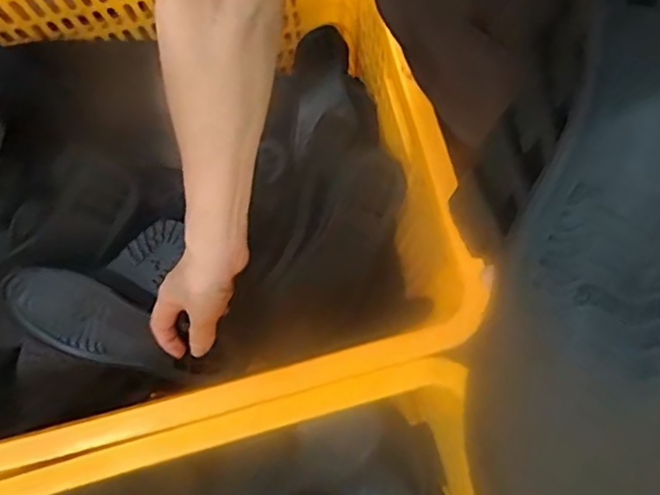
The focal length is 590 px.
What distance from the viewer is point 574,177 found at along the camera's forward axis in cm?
19.5

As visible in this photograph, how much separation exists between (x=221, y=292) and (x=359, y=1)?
0.33 meters

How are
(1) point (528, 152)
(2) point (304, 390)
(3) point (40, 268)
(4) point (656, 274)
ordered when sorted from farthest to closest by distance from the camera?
(3) point (40, 268)
(2) point (304, 390)
(1) point (528, 152)
(4) point (656, 274)

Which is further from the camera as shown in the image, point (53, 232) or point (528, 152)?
point (53, 232)

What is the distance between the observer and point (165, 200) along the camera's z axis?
0.59m

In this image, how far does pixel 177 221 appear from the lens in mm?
587

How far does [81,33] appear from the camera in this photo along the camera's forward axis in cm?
62.7

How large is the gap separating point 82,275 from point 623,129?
53.5cm

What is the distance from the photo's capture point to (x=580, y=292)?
0.631 feet

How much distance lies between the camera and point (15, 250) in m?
0.59

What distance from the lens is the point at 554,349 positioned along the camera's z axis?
191 millimetres

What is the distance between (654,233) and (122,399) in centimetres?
57.9

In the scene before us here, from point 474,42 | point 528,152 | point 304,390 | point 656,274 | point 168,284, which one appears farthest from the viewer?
point 168,284

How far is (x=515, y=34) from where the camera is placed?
0.33 meters

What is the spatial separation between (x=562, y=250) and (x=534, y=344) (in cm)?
3.2

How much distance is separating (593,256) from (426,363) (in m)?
0.25

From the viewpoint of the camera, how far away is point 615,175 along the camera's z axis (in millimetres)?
195

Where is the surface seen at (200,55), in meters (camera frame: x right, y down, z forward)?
(-0.078, -0.115, 0.350)

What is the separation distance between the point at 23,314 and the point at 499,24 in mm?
499

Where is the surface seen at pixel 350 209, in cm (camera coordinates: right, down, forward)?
(2.1, -3.9, 60.4)

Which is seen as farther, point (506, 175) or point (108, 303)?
point (108, 303)

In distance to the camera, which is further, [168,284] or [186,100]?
[168,284]

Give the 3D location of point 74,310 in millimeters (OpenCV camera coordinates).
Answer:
(-250, 61, 591)
